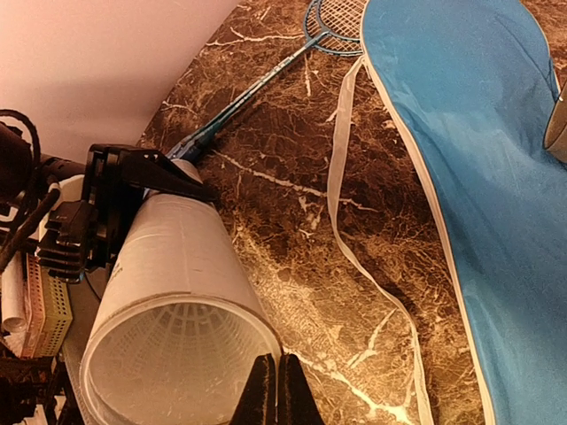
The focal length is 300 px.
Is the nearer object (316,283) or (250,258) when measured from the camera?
(316,283)

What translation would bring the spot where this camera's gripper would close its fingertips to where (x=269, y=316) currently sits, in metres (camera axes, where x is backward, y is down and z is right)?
(-0.229, 0.062, -0.007)

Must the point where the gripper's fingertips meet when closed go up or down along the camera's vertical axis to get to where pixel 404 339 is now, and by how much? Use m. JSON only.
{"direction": "down", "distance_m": 0.061}

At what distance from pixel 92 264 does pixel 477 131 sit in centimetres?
34.1

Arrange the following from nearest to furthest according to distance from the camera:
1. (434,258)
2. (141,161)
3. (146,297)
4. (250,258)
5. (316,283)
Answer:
1. (146,297)
2. (141,161)
3. (434,258)
4. (316,283)
5. (250,258)

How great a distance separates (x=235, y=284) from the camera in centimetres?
10.4

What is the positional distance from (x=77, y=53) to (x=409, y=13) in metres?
0.595

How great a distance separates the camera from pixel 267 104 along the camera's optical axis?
1.376 ft

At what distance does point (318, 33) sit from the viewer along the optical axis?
0.396 meters

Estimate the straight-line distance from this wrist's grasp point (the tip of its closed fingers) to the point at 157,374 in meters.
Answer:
0.051

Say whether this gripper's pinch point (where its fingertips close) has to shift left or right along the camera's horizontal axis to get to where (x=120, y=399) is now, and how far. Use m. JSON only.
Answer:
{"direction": "left", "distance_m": 0.057}

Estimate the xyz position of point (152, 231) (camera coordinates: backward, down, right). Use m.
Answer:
(-0.142, 0.009, -0.060)

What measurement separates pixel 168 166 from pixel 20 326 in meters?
0.653

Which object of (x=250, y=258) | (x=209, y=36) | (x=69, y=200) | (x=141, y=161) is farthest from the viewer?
(x=209, y=36)

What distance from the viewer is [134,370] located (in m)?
0.098

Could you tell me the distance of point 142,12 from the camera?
1.647 feet

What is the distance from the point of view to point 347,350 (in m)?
0.265

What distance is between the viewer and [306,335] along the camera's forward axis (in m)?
0.293

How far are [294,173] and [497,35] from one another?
286 mm

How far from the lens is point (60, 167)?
20.0 centimetres

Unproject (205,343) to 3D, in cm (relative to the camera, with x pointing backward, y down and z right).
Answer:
(-12.0, 5.6, -3.0)

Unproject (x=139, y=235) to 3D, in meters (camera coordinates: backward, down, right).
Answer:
(-0.142, 0.011, -0.068)

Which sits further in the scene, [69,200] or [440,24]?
[440,24]

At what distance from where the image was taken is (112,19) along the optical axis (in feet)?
1.551

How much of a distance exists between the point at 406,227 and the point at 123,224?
24.7 cm

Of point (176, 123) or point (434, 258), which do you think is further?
point (176, 123)

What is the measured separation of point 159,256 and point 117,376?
50mm
